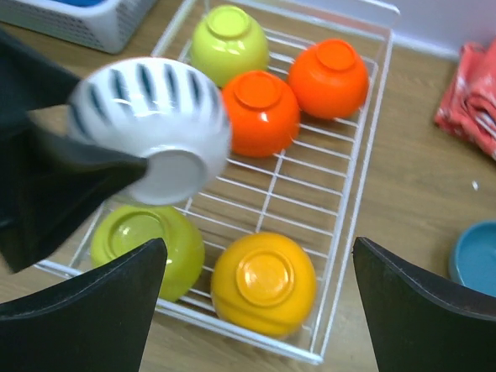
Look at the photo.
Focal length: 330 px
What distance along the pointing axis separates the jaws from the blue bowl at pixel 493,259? ~125 millimetres
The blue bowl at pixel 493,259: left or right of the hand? Right
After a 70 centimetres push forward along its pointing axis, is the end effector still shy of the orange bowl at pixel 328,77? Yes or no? No
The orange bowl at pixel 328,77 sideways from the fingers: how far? Right 77 millimetres
